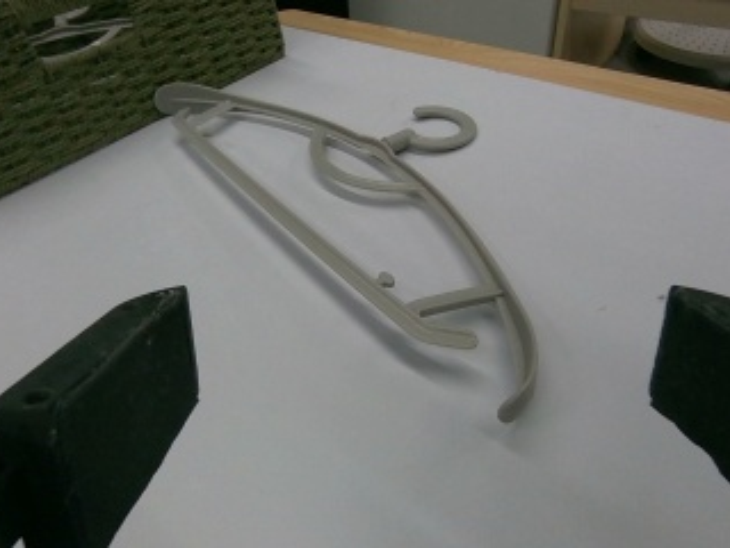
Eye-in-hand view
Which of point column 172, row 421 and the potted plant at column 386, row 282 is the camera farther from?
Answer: There isn't a potted plant in this view.
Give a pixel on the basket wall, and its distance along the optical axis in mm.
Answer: column 10, row 103, 367 millimeters
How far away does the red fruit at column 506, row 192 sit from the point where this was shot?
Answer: This photo doesn't show any red fruit.
